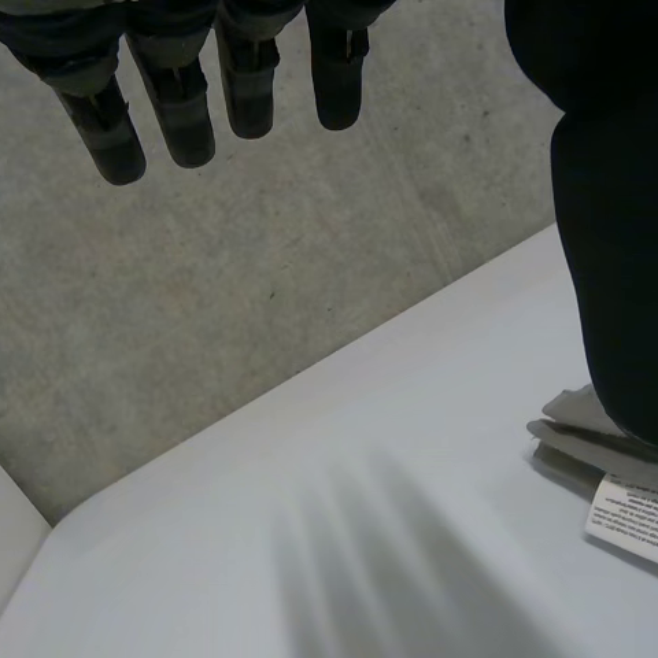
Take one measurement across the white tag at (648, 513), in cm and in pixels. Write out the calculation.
True size ≈ 2.5 cm
Opposite edges: (636, 554), (656, 492)
Size in the image = sqrt((656 - 636)^2 + (554 - 492)^2) = 65 px
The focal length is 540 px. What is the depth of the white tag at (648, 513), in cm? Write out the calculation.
Distance = focal length * true size / size in the image = 540 * 2.5 / 65 = 20.8 cm
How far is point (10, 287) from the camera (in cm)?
57.7
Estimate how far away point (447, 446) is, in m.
0.349
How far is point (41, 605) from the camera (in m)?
0.439
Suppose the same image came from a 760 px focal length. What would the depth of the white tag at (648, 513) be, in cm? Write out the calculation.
Distance = focal length * true size / size in the image = 760 * 2.5 / 65 = 29.2 cm
